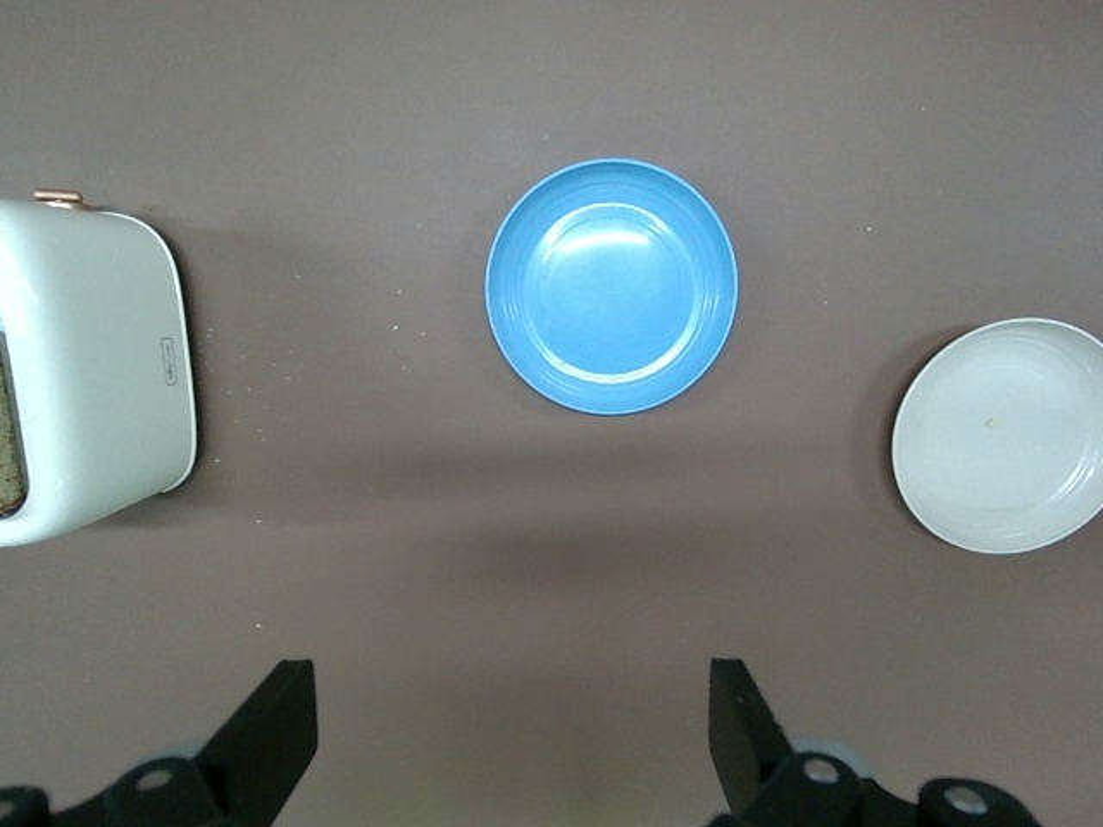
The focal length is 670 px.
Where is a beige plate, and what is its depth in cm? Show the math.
Pixel: (1000, 436)
Edge pixels: (997, 323), (997, 553)
Size in pixels = 553 - 323 = 230 px
Physical size ≈ 19.3 cm
Depth = focal length × physical size / size in pixels = 670 × 19.3 / 230 = 56.2 cm
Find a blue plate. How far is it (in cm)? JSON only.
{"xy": [612, 286], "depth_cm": 54.2}
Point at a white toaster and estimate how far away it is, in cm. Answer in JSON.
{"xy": [87, 397], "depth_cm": 43.5}
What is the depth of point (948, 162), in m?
0.524
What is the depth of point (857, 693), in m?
0.609
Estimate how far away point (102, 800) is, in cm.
10.1
